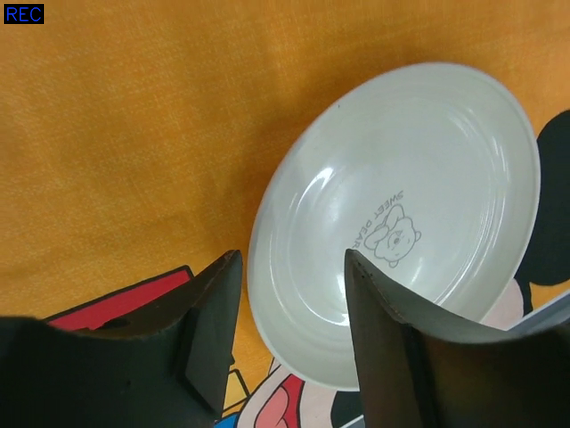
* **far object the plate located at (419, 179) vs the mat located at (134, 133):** the plate
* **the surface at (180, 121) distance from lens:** 15 cm
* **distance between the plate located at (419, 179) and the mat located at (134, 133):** 16 cm
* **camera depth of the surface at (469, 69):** 17 cm
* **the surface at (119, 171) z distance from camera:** 15 cm
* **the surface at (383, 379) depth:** 9 cm
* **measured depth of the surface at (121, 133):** 15 cm
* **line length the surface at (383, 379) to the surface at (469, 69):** 16 cm
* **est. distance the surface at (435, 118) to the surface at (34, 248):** 21 cm
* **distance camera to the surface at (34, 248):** 15 cm
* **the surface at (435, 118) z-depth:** 19 cm
